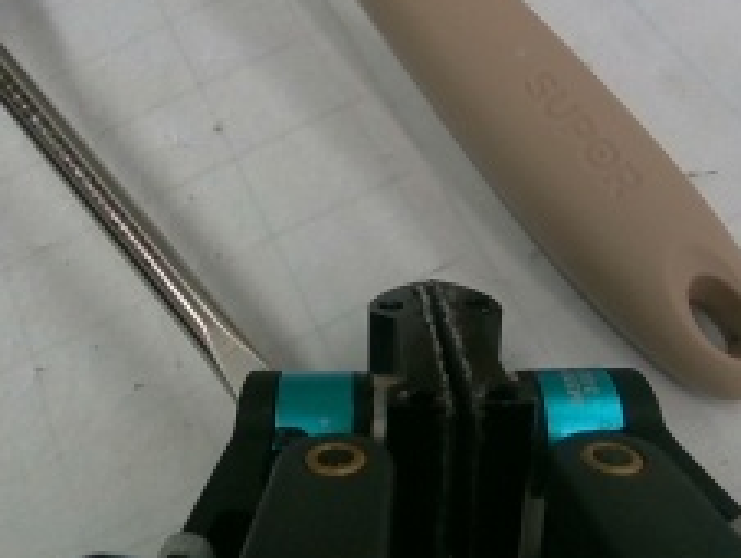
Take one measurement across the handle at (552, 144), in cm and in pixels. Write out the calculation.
Real size ~ 2.1 cm
Edges: (498, 188), (611, 98)
Apparent size = sqrt((611 - 498)**2 + (188 - 98)**2) = 144 px
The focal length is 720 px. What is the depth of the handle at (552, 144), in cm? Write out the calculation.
Distance from the camera = focal length * real size / apparent size = 720 * 2.1 / 144 = 10.5 cm
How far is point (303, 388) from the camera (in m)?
0.083
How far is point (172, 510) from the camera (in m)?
0.111
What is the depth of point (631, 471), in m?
0.068
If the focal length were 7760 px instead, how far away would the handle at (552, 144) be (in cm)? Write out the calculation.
Distance from the camera = focal length * real size / apparent size = 7760 * 2.1 / 144 = 113.2 cm
